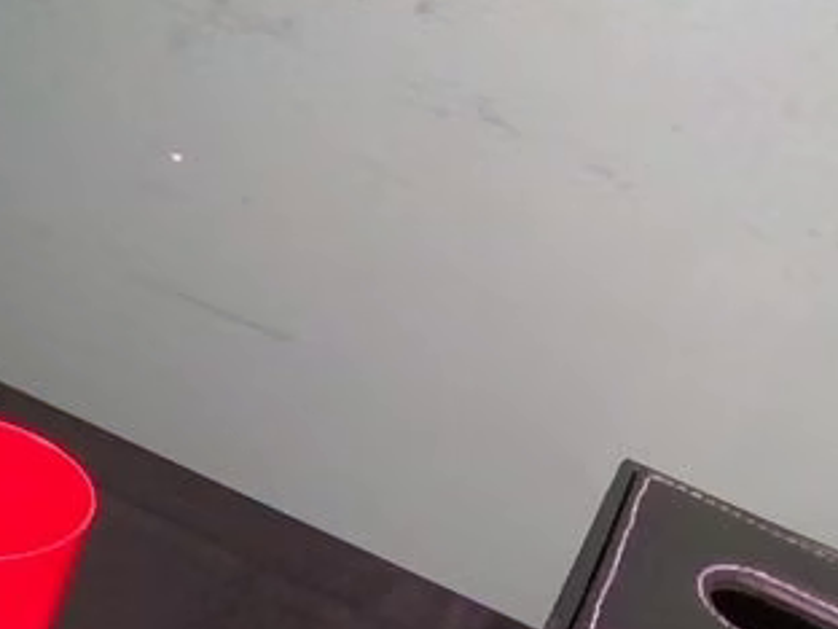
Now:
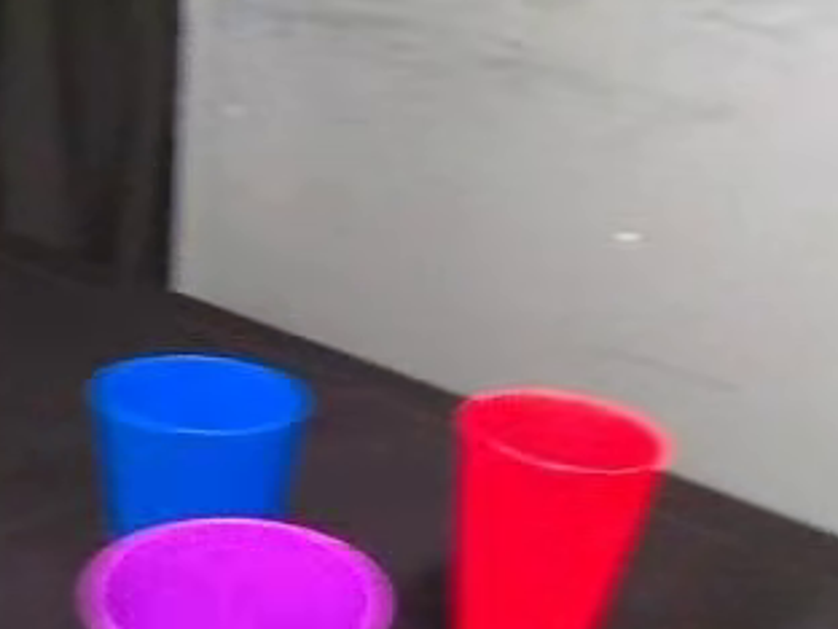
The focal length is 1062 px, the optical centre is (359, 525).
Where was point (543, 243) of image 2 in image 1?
[87, 152]
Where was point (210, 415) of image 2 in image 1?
out of view
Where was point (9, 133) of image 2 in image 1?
out of view
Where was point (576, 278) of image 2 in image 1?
[123, 198]
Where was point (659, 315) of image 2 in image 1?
[214, 252]
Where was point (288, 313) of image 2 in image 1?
out of view
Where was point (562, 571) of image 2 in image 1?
out of view
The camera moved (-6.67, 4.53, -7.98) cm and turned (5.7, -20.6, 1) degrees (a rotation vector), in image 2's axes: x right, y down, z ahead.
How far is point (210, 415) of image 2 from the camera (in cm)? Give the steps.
Match in image 1: out of view, so can't triangulate
Depth by eye ~ 35.8 cm
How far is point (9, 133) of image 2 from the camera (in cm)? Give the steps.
Match in image 1: out of view, so can't triangulate
Depth by eye ~ 94.0 cm
